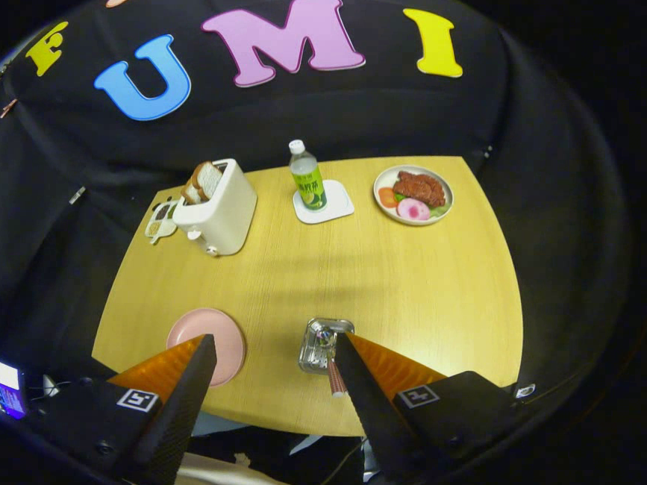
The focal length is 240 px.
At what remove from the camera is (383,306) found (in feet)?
1.44

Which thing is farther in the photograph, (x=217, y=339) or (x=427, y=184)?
(x=427, y=184)

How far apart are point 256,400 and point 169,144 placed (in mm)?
911

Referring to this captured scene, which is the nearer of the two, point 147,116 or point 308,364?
point 308,364

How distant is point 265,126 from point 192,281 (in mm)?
563

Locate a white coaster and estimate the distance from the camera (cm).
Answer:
(324, 204), 59.0 cm

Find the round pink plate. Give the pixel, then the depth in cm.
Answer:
(225, 334), 44.1 cm

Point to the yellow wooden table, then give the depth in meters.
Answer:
(390, 289), 0.458 meters

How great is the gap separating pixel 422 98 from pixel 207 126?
0.67 meters

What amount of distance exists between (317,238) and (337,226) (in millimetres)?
59

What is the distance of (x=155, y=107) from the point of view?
0.52 metres

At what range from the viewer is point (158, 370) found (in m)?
0.08

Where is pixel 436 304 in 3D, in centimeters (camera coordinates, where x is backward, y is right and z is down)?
(-41.8, 21.9, 13.1)

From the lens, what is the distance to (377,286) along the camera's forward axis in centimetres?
46.7

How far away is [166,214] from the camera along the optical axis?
73.4cm

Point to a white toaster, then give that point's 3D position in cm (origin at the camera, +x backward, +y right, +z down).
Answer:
(219, 210), at (-48.1, -21.7, -7.9)

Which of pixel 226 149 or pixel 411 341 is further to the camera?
pixel 226 149

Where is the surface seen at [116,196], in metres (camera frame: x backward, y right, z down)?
(-0.871, -1.002, -0.277)

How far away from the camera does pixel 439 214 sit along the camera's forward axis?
52.6 cm

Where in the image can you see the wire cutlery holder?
(316, 349)

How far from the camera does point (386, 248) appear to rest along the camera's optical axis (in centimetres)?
51.9

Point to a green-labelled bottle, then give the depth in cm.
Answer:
(307, 177), 49.6 cm

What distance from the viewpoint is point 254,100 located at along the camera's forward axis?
568 mm
